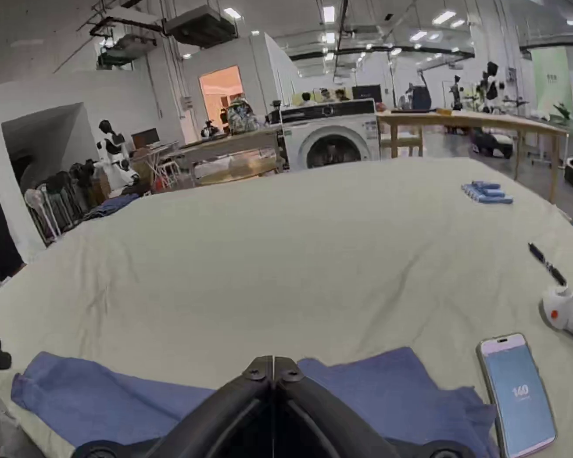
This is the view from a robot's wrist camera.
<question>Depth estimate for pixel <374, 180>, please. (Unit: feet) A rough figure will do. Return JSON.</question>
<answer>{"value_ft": 3}</answer>
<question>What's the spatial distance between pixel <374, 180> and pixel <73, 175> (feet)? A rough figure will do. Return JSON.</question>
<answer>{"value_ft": 18}</answer>
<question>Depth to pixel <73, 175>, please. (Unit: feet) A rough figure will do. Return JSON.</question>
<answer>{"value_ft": 12}</answer>
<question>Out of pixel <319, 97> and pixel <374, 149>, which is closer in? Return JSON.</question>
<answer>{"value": "pixel <374, 149>"}</answer>
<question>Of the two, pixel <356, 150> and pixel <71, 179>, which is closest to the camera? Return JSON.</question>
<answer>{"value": "pixel <356, 150>"}</answer>
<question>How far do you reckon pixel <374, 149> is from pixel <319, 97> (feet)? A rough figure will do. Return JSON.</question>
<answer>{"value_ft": 18}</answer>
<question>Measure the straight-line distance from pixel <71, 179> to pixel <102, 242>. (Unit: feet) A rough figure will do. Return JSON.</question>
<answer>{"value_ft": 16}</answer>
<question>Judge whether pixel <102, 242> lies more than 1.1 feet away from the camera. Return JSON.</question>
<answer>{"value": true}</answer>
